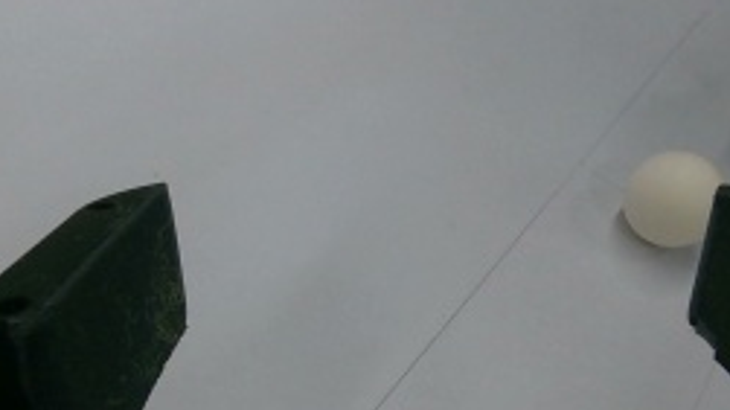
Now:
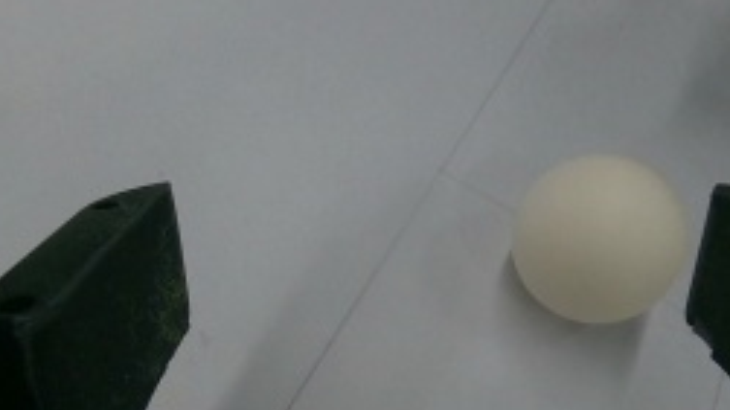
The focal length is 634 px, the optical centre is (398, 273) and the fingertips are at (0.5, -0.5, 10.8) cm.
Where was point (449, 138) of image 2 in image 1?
[585, 148]
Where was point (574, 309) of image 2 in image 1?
[659, 234]
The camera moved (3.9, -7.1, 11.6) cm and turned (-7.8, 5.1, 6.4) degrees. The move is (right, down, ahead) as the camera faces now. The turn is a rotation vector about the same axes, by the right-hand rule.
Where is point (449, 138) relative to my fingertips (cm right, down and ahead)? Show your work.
In image 1: (585, 148)
Lens distortion: small
Without the rotation = (585, 148) rotated by (7.8, -5.1, -6.4) degrees = (511, 42)
Shift in y = 42 - 138 = -96 px
Pixels from centre = 42 - 273 = -231 px
Depth = (focal length * move down - pixels from centre * move ahead) / shift = (634 * (-7.1) - (-231) * 11.6) / (-96) = (-4501.4 - (-2679.6)) / (-96) = -1821.8 / (-96) = 19.0 cm
Right of the camera = (x - centre x) * depth / focal length = (449 - 398) * 19.0 / 634 = 1.5 cm
Down from the camera = (y - centre y) * depth / focal length = (138 - 273) * 19.0 / 634 = -4.0 cm
From the fingertips = (right, down, depth) - fingertips = (1.5, -4.0, 19.0) - (0.5, -0.5, 10.8) = (1.0, -3.5, 8.2) cm
If I closed now, would that point be between the fingertips? no
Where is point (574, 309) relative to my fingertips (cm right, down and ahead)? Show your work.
In image 1: (659, 234)
Lens distortion: small
Without the rotation = (659, 234) rotated by (7.8, -5.1, -6.4) degrees = (589, 123)
Shift in y = 123 - 309 = -186 px
Pixels from centre = 123 - 273 = -150 px
Depth = (focal length * move down - pixels from centre * move ahead) / shift = (634 * (-7.1) - (-150) * 11.6) / (-186) = (-4501.4 - (-1740)) / (-186) = -2761.4 / (-186) = 14.8 cm
Right of the camera = (x - centre x) * depth / focal length = (574 - 398) * 14.8 / 634 = 4.1 cm
Down from the camera = (y - centre y) * depth / focal length = (309 - 273) * 14.8 / 634 = 0.8 cm
From the fingertips = (right, down, depth) - fingertips = (4.1, 0.8, 14.8) - (0.5, -0.5, 10.8) = (3.6, 1.3, 4.0) cm
If I closed now, would that point be between the fingertips? no
